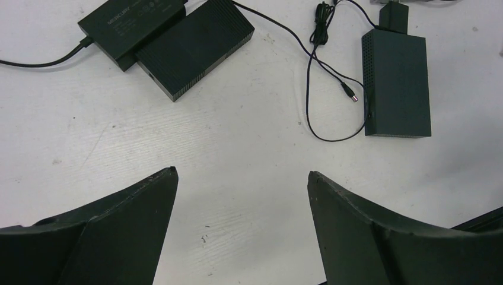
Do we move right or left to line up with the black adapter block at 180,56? Left.
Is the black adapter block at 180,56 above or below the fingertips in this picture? Above.
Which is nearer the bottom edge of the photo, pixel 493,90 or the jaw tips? The jaw tips.
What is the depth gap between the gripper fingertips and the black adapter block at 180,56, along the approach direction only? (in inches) 7.6 in.
